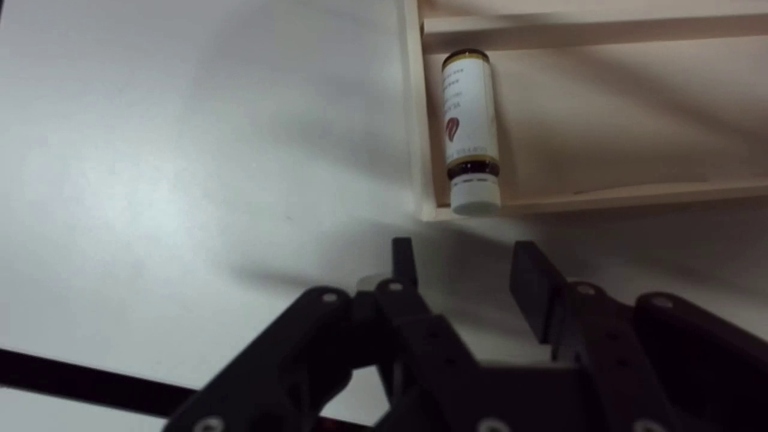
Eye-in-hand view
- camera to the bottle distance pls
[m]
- From where the picture was taken, the bottle is about 0.207 meters away.
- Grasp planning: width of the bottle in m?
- Measured across, the bottle comes to 0.025 meters.
